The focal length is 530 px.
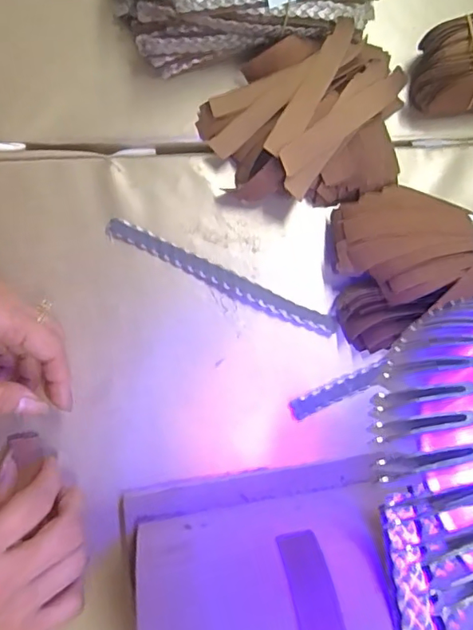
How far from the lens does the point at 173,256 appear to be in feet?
1.206

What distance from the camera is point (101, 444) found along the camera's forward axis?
35.1 cm

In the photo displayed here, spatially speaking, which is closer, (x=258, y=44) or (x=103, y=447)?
(x=103, y=447)

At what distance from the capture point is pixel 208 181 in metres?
0.383

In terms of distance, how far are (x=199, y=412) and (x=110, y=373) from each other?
0.065 m

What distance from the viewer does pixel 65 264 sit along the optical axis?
0.363 meters

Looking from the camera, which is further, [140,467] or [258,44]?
[258,44]

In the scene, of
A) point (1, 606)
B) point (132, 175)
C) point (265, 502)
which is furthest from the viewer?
point (132, 175)

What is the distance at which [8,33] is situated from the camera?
0.388 metres

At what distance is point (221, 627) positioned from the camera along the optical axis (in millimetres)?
250

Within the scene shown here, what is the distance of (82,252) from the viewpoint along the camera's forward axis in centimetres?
36.5

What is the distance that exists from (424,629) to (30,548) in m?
0.194

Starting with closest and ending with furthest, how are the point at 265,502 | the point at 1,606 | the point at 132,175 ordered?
the point at 1,606
the point at 265,502
the point at 132,175

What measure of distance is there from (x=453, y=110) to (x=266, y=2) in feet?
0.547

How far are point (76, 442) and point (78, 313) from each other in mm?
84

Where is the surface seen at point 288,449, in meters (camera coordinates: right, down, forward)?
(0.033, 0.087, 0.359)

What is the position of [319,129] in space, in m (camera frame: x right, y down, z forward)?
(0.057, -0.129, 0.360)

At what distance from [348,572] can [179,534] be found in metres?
0.095

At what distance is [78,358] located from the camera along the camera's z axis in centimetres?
35.6

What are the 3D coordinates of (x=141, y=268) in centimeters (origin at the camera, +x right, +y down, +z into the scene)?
(-6.7, -3.4, 36.9)

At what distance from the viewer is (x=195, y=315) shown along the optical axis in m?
0.369

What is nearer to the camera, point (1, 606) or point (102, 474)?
point (1, 606)

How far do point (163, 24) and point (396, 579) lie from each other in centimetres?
36.8
